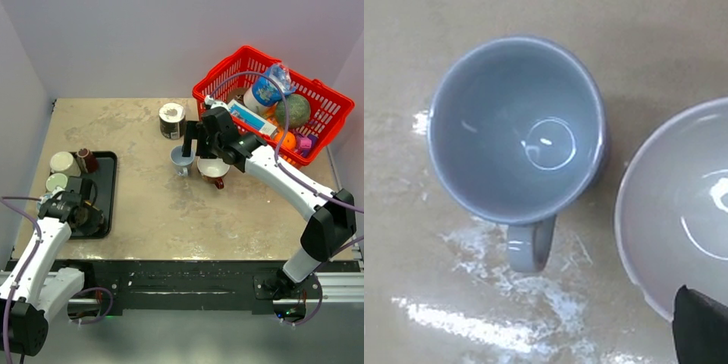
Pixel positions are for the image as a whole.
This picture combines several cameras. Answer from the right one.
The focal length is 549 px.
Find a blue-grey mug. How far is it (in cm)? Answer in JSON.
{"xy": [517, 145], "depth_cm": 32.2}
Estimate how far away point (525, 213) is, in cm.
25.3
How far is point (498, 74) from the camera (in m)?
0.270
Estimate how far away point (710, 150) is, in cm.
29.0
